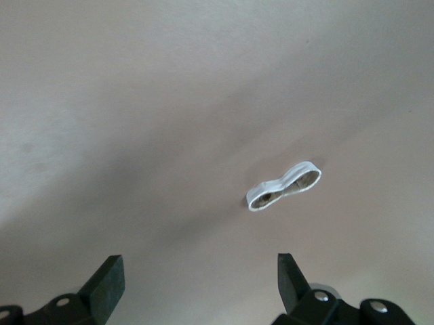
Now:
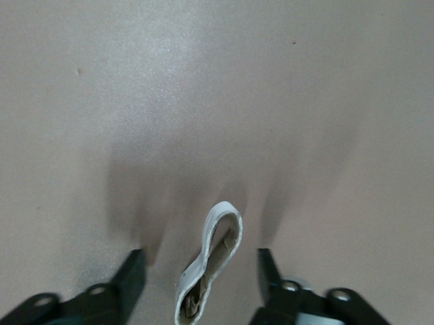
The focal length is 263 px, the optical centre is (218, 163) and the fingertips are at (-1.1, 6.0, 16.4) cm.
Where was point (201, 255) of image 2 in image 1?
[282, 180]
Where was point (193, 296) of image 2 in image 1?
[264, 197]
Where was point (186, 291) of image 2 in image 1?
[267, 192]
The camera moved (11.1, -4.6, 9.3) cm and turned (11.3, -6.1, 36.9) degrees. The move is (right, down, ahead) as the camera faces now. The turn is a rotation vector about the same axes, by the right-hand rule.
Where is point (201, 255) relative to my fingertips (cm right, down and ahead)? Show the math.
In image 1: (282, 180)
Lens distortion: small
With the camera's turn undone = (282, 180) rotated by (-11.3, 6.1, -36.9) degrees = (326, 178)
Parallax in x = 326 − 201 = 125 px
Pixels from centre = 326 − 218 = 108 px
Depth = (focal length × move right − pixels from centre × move ahead) / parallax = (263 × 11.1 − 108 × 9.3) / 125 = (2919.3 − 1004.4) / 125 = 1914.9 / 125 = 15.3 cm
Right of the camera = (x − centre x) × depth / focal length = (201 − 218) × 15.3 / 263 = -1.0 cm
Down from the camera = (y − centre y) × depth / focal length = (255 − 163) × 15.3 / 263 = 5.4 cm
Offset = (right, down, depth) − fingertips = (-1.0, 5.4, 15.3) − (-1.1, 6.0, 16.4) = (0.1, -0.6, -1.1) cm
Would the fingertips close on that exact spot? yes
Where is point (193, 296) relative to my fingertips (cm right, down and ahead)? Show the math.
In image 1: (264, 197)
Lens distortion: small
With the camera's turn undone = (264, 197) rotated by (-11.3, 6.1, -36.9) degrees = (323, 203)
Parallax in x = 323 − 193 = 130 px
Pixels from centre = 323 − 218 = 105 px
Depth = (focal length × move right − pixels from centre × move ahead) / parallax = (263 × 11.1 − 105 × 9.3) / 130 = (2919.3 − 976.5) / 130 = 1942.8 / 130 = 14.9 cm
Right of the camera = (x − centre x) × depth / focal length = (193 − 218) × 14.9 / 263 = -1.4 cm
Down from the camera = (y − centre y) × depth / focal length = (296 − 163) × 14.9 / 263 = 7.5 cm
Offset = (right, down, depth) − fingertips = (-1.4, 7.5, 14.9) − (-1.1, 6.0, 16.4) = (-0.3, 1.5, -1.5) cm
Would the fingertips close on that exact spot? maybe
